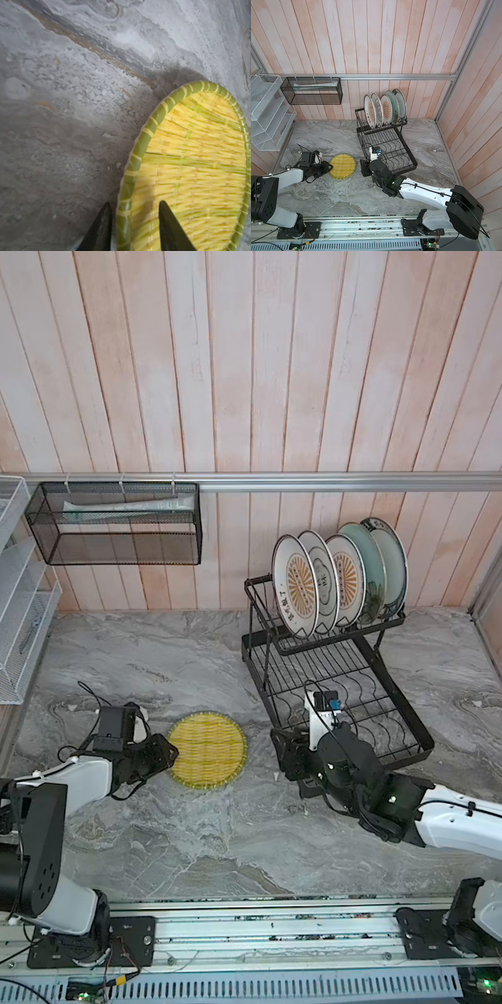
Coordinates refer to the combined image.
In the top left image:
right of the claw: the plate located at [194, 169]? (Y/N) Y.
How far is the plate located at [194, 169] from me, looking through this camera? A rough figure will do. 13 cm.
